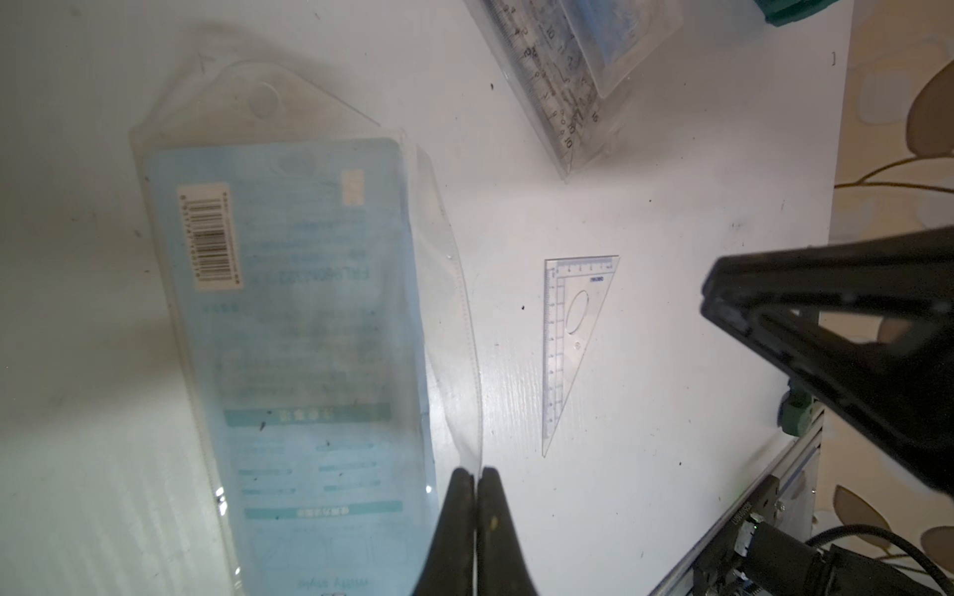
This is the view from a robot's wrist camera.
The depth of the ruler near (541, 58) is 6.9 inches.
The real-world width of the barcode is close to 0.6 inches.
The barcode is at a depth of 4.2 inches.
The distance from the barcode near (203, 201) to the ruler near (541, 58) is 6.5 inches.
